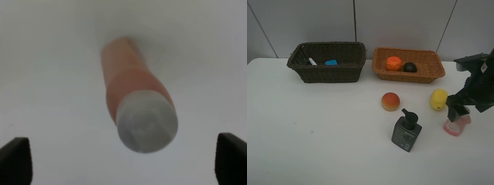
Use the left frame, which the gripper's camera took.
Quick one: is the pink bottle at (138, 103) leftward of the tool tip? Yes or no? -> no
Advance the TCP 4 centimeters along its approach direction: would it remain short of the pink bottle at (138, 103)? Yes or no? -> no
